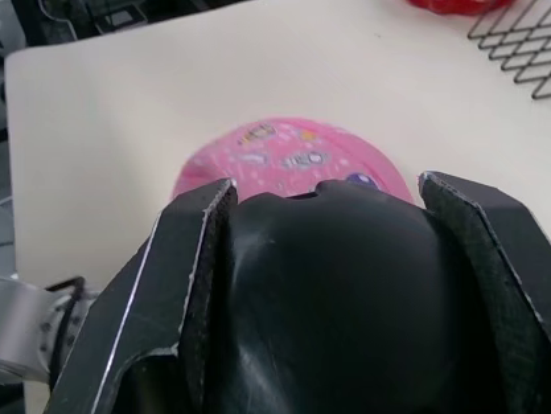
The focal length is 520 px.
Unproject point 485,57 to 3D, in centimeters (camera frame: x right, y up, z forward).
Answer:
(27.5, 19.5, 66.0)

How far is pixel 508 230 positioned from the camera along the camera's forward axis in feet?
0.230

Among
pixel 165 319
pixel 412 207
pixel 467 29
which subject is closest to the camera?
pixel 165 319

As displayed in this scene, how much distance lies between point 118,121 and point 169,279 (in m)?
0.570

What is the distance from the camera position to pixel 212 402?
6.8 centimetres

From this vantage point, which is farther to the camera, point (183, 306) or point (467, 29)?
point (467, 29)

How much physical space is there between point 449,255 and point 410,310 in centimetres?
1.3

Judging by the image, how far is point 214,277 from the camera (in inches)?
3.04

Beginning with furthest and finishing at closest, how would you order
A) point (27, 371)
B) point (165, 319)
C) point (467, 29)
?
point (467, 29)
point (27, 371)
point (165, 319)

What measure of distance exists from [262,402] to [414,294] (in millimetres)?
24

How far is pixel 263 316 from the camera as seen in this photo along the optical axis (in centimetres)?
6.9

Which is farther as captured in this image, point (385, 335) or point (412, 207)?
point (412, 207)

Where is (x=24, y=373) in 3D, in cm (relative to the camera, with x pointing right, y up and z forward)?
(-14.5, -9.6, 30.8)

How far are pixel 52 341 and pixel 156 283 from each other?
0.278 metres

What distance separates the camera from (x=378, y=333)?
67 mm

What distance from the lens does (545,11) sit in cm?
73.7

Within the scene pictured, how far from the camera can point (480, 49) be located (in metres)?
0.676

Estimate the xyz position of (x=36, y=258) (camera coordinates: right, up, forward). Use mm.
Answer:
(-213, -45, 466)

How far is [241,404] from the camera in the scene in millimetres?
66

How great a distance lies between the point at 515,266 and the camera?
0.214ft

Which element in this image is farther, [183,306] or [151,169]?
[151,169]
